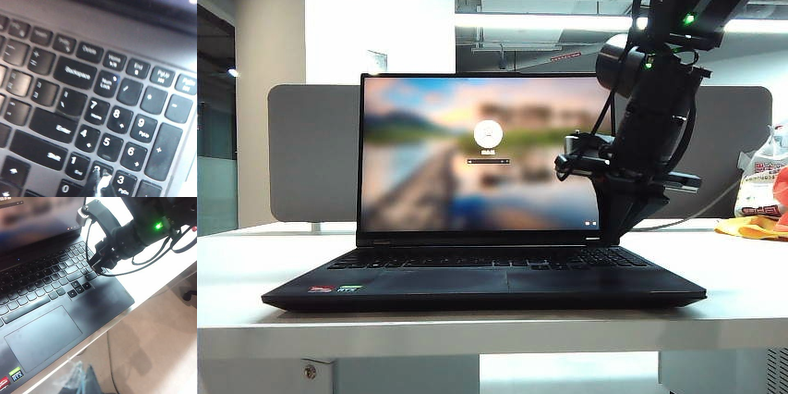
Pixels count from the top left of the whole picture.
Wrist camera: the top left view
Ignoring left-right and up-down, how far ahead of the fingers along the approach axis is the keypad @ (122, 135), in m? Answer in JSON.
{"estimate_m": 0.025}
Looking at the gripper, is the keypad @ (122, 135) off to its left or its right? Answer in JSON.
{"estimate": "right"}
